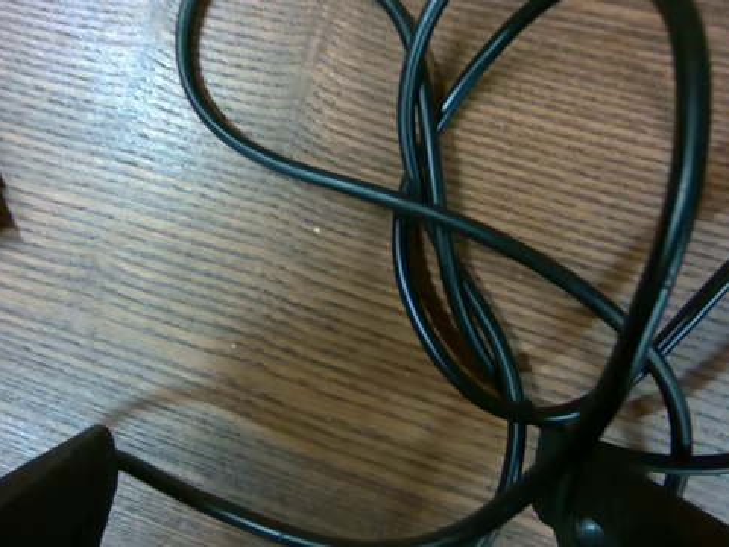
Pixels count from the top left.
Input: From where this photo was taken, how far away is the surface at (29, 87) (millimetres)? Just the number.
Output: 110
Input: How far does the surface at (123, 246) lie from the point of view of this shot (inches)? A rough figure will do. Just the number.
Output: 4
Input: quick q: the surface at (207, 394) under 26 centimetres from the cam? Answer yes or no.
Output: Yes
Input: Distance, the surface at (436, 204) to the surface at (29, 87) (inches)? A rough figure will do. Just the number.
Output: 4
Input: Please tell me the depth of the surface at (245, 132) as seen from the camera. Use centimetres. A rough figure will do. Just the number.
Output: 11
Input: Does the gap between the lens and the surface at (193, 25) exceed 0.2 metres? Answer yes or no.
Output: No
